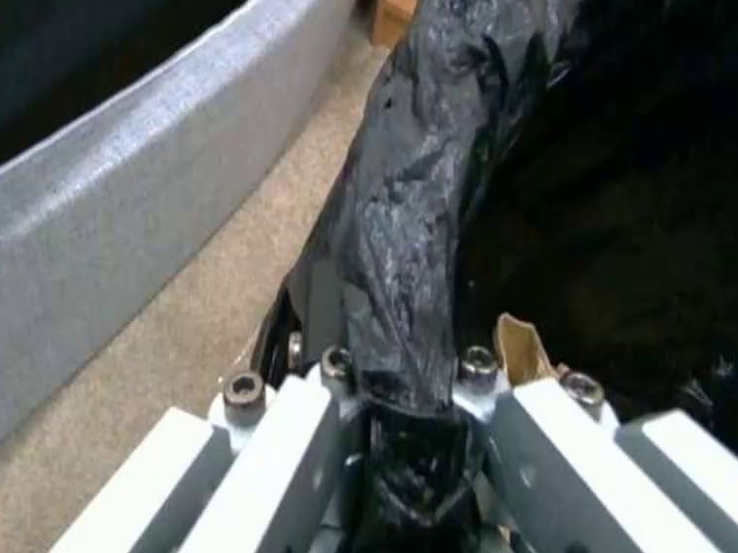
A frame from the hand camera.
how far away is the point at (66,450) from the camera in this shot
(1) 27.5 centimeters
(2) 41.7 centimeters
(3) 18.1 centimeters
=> 2
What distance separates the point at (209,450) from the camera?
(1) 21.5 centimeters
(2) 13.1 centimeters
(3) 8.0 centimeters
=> 3
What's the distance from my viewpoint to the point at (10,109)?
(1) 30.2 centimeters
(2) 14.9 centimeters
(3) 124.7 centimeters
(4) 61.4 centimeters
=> 1
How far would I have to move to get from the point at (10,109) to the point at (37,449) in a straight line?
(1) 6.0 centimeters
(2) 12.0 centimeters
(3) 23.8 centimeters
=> 3
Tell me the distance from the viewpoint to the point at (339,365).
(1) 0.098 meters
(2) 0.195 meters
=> 1
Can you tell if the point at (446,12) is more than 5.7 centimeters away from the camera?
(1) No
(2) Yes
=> 2
